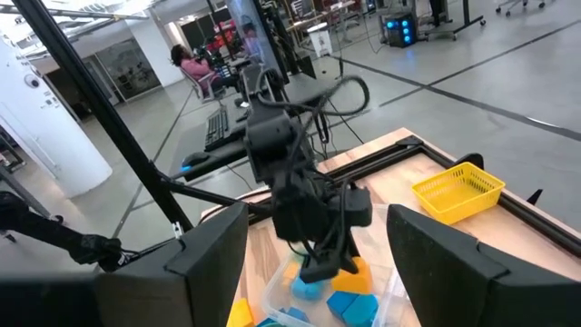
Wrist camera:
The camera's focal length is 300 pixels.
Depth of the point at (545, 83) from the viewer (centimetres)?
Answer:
256.1 cm
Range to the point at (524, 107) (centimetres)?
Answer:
237.7 cm
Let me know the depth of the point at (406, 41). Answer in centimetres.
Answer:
465.4 cm
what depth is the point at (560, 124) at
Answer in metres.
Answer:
2.059 m
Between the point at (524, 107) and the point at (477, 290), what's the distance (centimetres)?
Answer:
301.0 cm
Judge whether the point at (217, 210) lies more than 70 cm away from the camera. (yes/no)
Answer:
yes
